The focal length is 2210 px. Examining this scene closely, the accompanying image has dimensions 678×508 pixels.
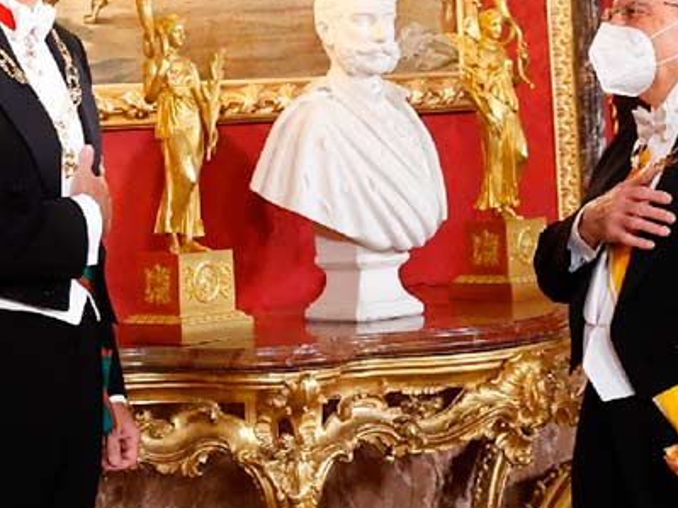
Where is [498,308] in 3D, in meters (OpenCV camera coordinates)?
(0.40, 0.14, 5.53)

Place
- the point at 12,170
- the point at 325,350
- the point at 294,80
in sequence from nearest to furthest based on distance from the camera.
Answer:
the point at 12,170
the point at 325,350
the point at 294,80

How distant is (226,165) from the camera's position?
559cm

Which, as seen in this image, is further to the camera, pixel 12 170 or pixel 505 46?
pixel 505 46

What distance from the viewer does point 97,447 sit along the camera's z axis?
3669 mm

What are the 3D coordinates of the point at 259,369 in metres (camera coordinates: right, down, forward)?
(-0.17, 0.25, 4.71)

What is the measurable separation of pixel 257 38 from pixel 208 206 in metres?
0.44

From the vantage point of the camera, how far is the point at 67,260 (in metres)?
3.51

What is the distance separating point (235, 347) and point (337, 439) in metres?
0.32

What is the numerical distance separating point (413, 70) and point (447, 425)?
1284 mm

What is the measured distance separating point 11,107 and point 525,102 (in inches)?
118

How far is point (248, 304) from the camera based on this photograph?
5.67 meters

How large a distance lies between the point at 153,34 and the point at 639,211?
1.76 meters

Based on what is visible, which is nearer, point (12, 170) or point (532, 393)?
point (12, 170)

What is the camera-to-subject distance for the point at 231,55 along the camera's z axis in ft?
18.2

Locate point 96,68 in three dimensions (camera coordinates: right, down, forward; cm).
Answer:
(-58, -44, 525)

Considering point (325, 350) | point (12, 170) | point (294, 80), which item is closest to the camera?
point (12, 170)

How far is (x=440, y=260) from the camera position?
241 inches

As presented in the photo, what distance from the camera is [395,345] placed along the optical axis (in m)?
4.89

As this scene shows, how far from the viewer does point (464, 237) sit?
5.96 metres

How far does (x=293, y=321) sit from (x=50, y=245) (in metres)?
1.87

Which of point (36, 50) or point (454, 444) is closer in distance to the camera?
point (36, 50)

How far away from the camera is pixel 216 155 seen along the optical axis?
5.57 m
